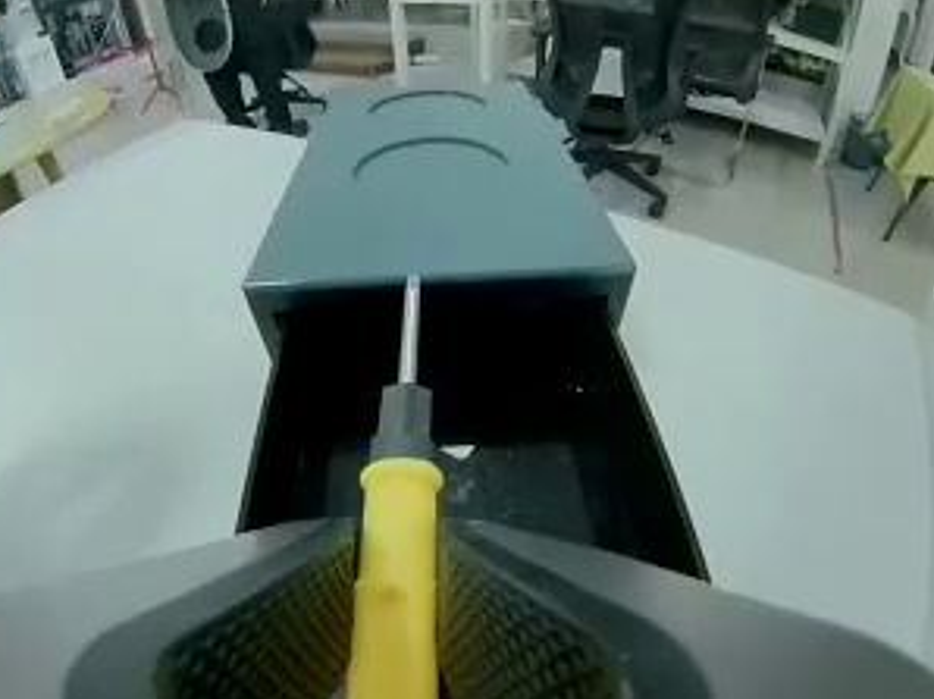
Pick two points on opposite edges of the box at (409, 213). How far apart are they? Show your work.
Physical span ≈ 15.2 cm
Opposite edges: (267, 230), (594, 192)
Apparent span = √((594 − 267)² + (230 − 192)²) = 329 px
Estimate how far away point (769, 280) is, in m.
0.26
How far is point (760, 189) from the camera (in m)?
1.88
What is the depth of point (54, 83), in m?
3.19
